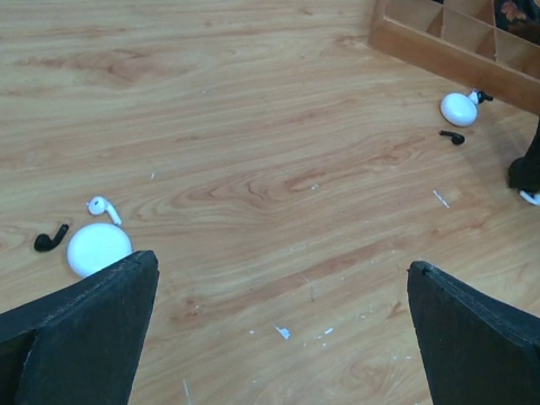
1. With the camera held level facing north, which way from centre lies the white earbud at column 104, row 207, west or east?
west
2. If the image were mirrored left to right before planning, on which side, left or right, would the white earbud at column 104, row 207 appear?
right
